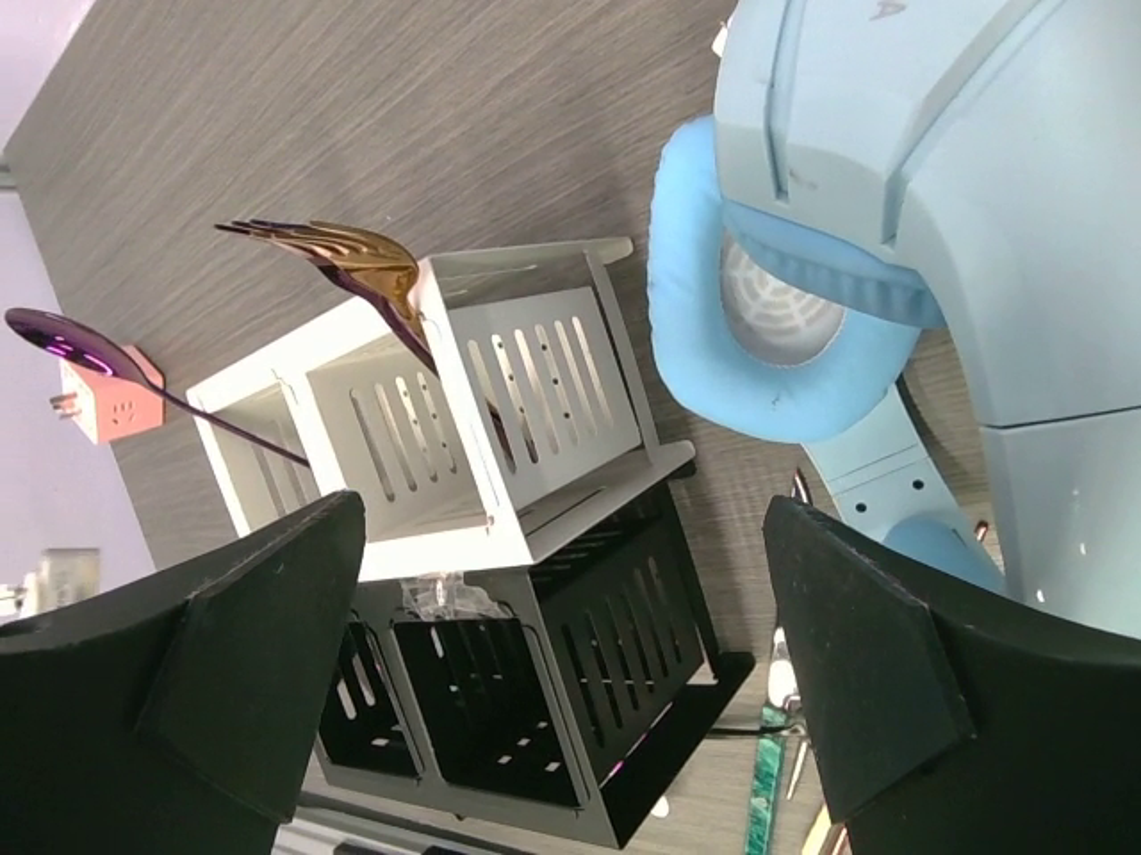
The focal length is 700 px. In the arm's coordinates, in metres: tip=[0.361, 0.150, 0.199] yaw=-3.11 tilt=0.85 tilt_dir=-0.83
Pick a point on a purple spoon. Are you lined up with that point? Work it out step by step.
Purple spoon: pixel (54, 333)
Spot straight below the gripper: (774, 406)
Error right in the image: about -0.263 m
Error up in the image: about 0.015 m
Image right, in the arm's axes = (cos(yaw), sin(yaw)) = (cos(-3.11), sin(-3.11)) = (-1.000, -0.032)
Image up, in the arm's axes = (-sin(yaw), cos(yaw)) = (0.032, -1.000)
Move = error right * image right + error up * image up = -0.263 * (-1.000, -0.032) + 0.015 * (0.032, -1.000) = (0.263, -0.007) m
Target = tip + move = (0.361, 0.150) + (0.263, -0.007) = (0.624, 0.143) m
Length of the move = sqrt(0.263^2 + (-0.007)^2) = 0.263 m
Lined up (within 0.02 m)? 0.263 >= 0.02, so no
